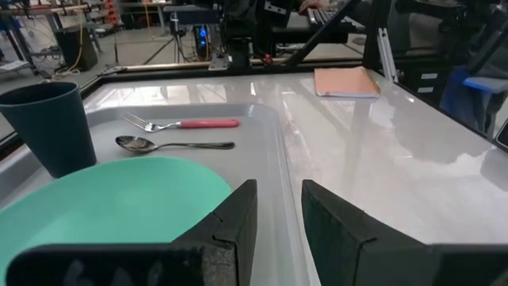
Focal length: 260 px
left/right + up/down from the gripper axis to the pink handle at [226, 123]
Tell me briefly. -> Move 6.1 cm to the left and 5.7 cm down.
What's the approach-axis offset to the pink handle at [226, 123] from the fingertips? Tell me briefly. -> The pink handle at [226, 123] is 32.1 cm ahead.
